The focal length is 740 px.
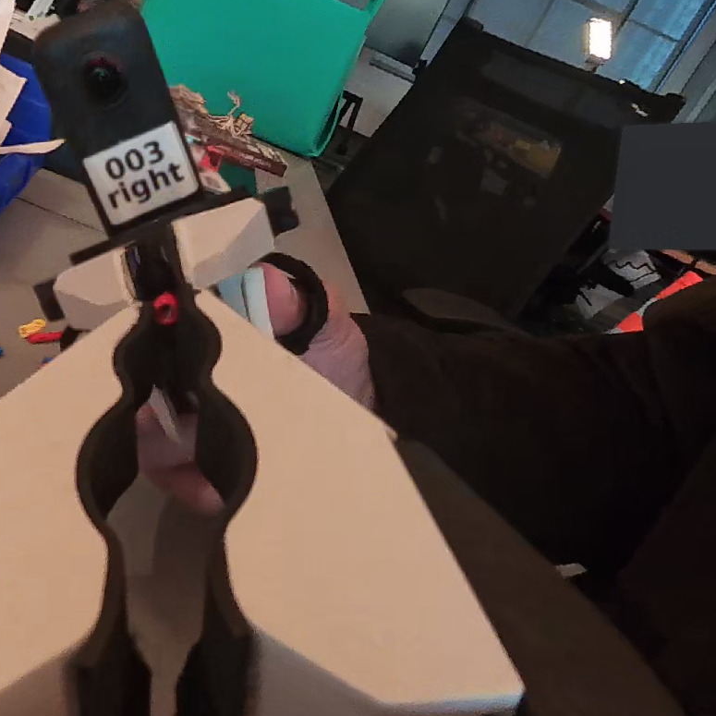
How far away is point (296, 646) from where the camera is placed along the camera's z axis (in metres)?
0.070

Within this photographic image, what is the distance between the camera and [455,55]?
1410mm

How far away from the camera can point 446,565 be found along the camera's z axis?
83mm

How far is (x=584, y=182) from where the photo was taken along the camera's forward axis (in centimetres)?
122.7
